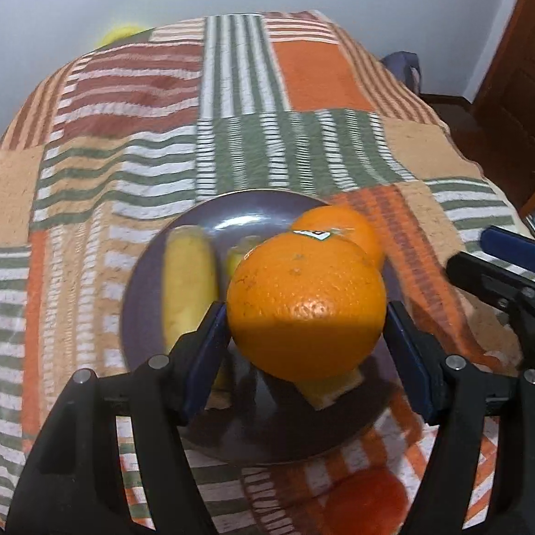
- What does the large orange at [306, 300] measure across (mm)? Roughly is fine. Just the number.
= 60
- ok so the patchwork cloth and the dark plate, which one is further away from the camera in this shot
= patchwork cloth
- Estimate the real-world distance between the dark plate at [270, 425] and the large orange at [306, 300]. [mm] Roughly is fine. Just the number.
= 104
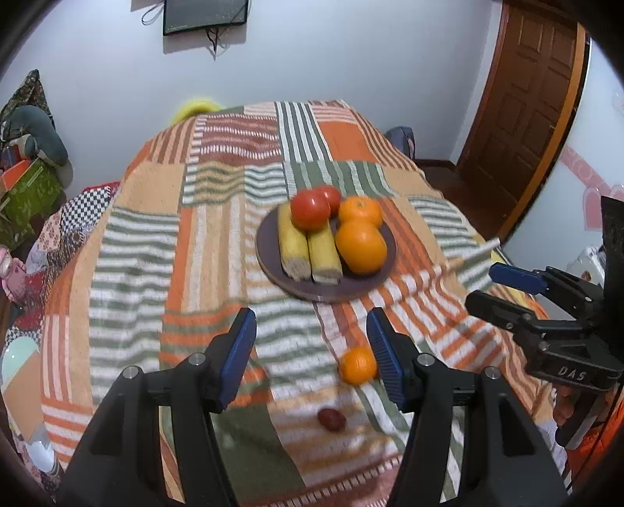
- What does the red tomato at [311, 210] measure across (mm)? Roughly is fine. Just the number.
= 48
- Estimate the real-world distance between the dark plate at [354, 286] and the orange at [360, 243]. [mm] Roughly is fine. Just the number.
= 54
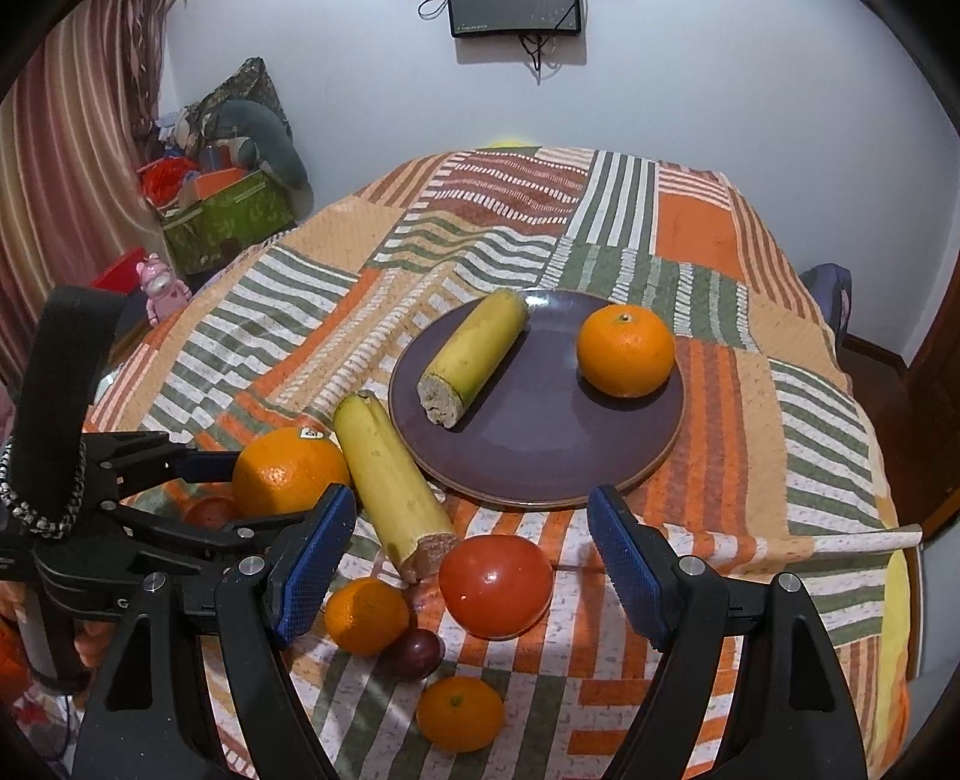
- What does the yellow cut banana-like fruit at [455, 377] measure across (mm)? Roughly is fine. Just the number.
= 35
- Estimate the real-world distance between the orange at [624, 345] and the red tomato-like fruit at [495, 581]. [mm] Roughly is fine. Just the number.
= 149
